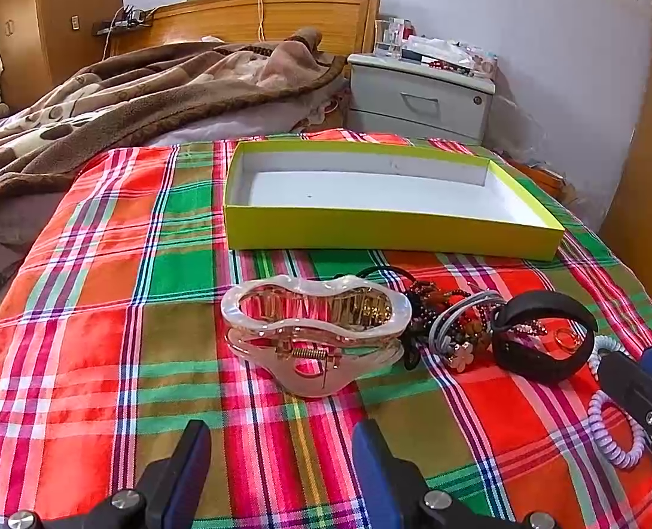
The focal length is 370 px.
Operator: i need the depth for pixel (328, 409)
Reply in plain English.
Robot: Pixel (328, 409) appears at a camera distance of 16.1 cm.
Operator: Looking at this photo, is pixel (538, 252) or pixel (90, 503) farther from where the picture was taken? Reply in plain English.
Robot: Between pixel (538, 252) and pixel (90, 503), the object deeper in the scene is pixel (538, 252).
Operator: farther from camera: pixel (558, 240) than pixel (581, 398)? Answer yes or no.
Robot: yes
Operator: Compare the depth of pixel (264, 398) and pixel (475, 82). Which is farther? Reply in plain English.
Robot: As for pixel (264, 398) and pixel (475, 82), the farther away is pixel (475, 82).
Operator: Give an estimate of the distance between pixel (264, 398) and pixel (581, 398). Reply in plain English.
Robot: Going straight from pixel (264, 398) to pixel (581, 398) covers 19.1 cm.
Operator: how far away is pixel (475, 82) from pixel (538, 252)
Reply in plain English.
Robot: Measured point to point, pixel (538, 252) and pixel (475, 82) are 77.0 cm apart.
